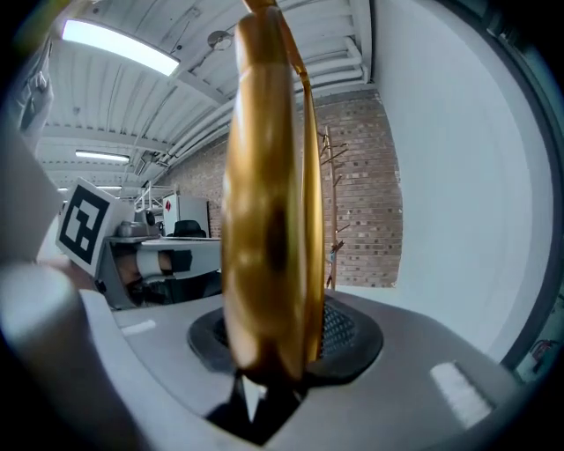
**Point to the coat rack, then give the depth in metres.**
(x=334, y=221), 0.76 m

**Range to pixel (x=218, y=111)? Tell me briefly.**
Pixel (x=218, y=111) appears at a camera distance of 1.24 m.

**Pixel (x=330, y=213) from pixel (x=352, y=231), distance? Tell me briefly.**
The 3D distance between pixel (x=330, y=213) and pixel (x=352, y=231) comes to 0.27 m.

